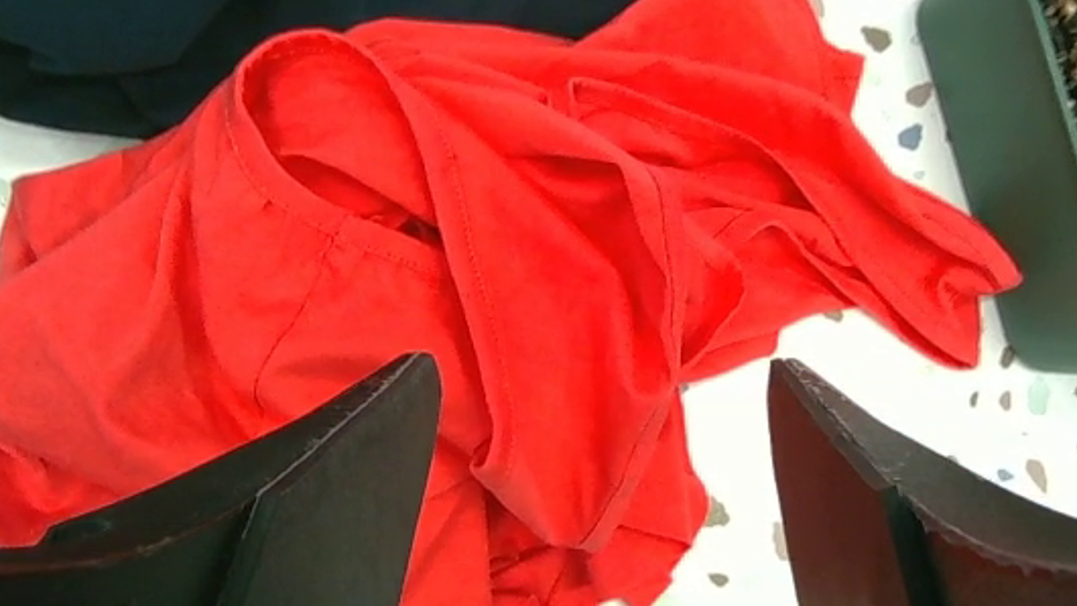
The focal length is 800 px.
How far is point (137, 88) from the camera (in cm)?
26.3
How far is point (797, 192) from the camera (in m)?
0.369
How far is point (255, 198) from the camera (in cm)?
24.0
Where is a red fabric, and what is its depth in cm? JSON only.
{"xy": [594, 220], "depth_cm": 26.5}
